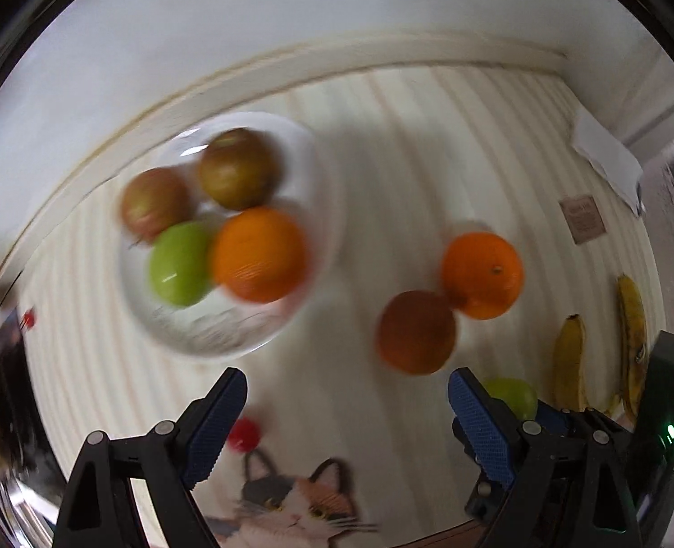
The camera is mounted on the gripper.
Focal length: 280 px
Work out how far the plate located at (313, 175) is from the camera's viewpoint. 21.7 cm
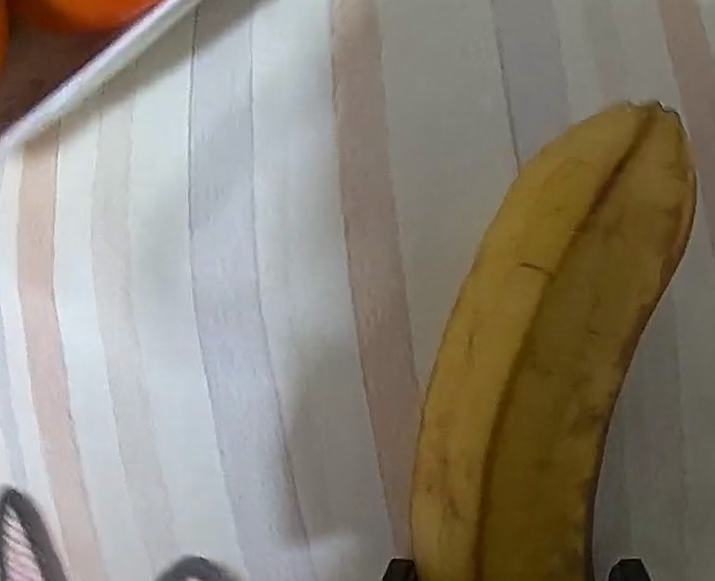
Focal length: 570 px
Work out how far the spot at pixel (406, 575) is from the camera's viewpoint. 9.7 cm
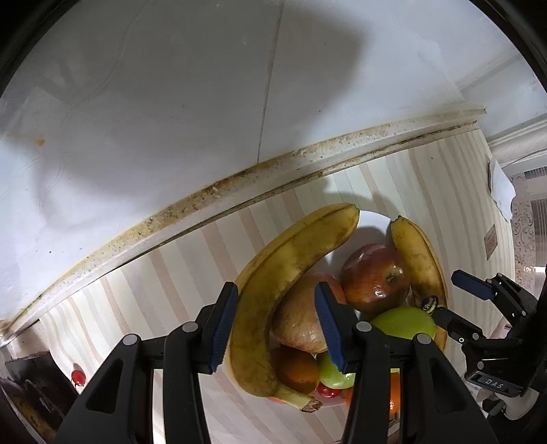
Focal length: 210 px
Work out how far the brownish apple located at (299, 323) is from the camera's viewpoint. 13.0 cm
